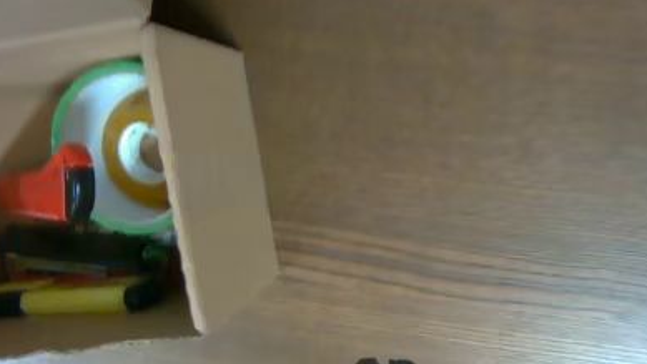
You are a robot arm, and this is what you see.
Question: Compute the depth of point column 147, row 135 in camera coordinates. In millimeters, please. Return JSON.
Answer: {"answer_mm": 313}

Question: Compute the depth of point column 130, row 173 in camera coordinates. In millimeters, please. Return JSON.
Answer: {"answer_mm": 309}

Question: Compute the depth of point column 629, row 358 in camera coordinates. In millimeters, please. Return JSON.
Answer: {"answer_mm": 292}

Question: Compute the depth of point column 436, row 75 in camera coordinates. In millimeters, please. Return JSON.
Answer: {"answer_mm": 303}

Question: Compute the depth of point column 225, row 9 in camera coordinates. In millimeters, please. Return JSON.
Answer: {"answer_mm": 330}

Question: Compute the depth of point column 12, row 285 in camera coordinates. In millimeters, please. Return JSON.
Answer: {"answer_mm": 357}

